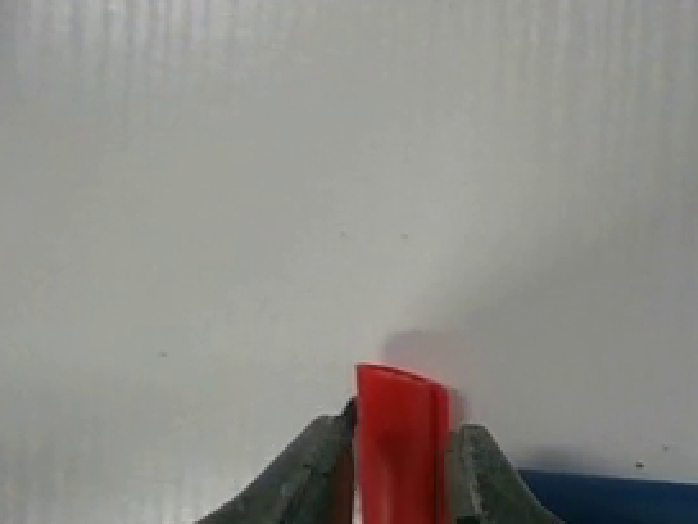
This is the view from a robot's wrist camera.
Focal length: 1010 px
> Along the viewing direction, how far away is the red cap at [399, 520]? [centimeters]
~16.0 cm.
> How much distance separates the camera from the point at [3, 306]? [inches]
~7.4 in.
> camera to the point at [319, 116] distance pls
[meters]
~0.168 m.
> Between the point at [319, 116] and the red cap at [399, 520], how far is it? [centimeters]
~6.7 cm.
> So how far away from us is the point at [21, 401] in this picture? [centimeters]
~18.7 cm.
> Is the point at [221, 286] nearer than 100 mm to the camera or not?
No.
